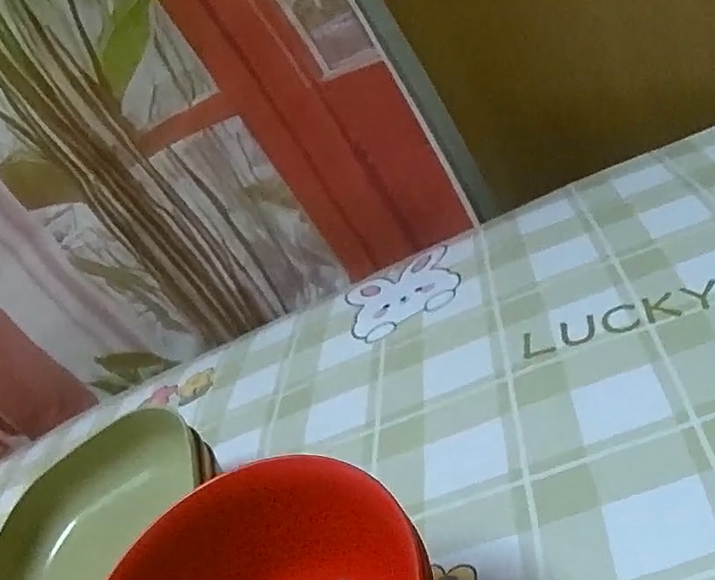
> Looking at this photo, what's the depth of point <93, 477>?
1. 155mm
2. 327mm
2
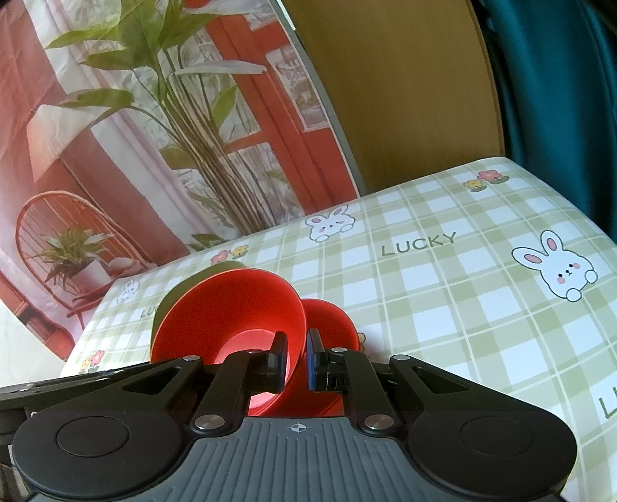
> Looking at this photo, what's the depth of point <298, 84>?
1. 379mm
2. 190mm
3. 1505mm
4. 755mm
1
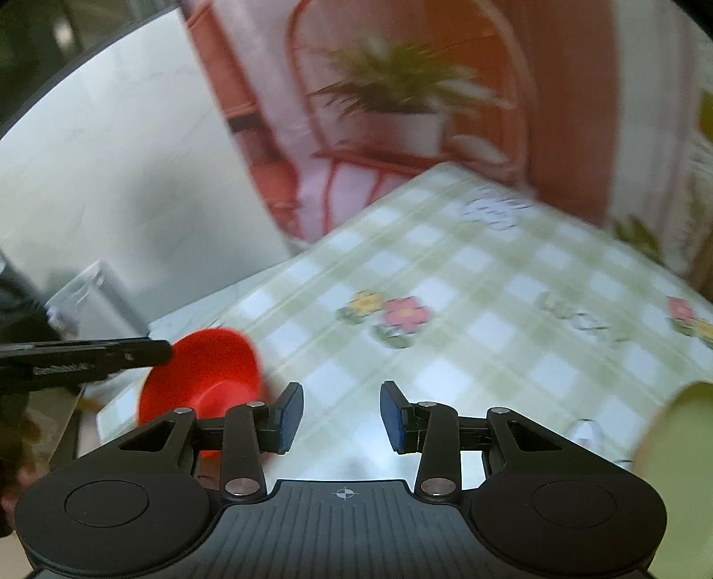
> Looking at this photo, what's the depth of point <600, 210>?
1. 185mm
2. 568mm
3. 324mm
3
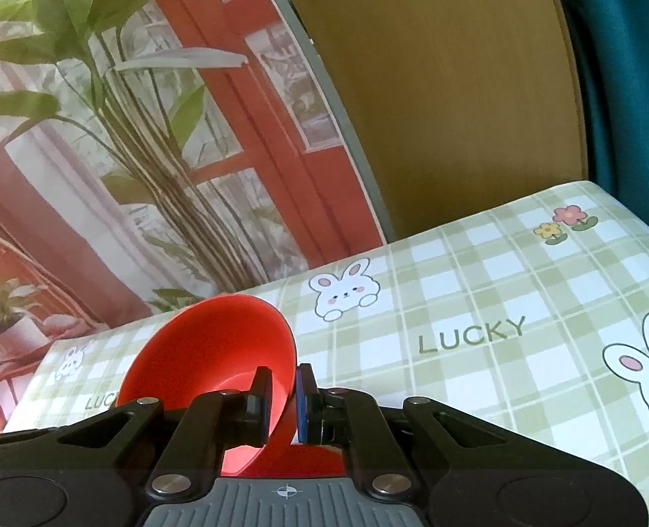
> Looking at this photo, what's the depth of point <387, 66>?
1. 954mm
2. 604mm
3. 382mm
3
